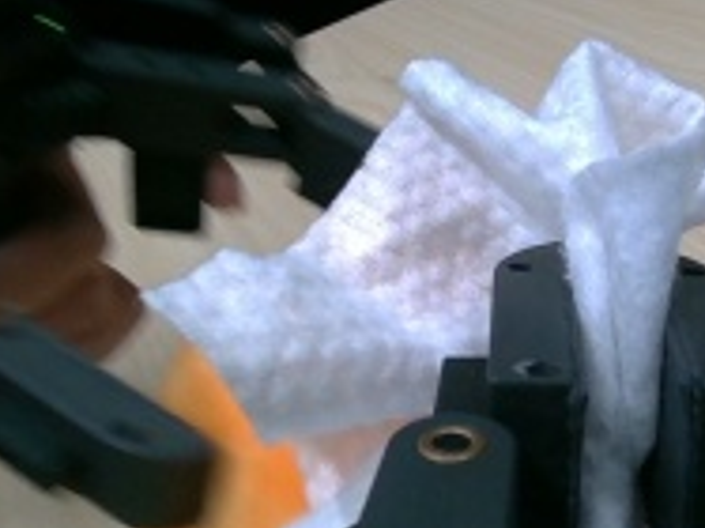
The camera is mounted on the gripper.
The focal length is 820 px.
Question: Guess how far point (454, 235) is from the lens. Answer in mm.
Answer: Maybe 120 millimeters.

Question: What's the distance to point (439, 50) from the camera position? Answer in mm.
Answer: Roughly 492 millimeters from the viewpoint.

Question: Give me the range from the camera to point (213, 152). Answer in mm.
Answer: Roughly 194 millimeters.

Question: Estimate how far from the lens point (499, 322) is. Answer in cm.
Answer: It's 8.1 centimeters away.

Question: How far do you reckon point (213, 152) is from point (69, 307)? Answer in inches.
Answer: Somewhere around 2.0 inches.

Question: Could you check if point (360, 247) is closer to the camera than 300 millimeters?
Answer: Yep.

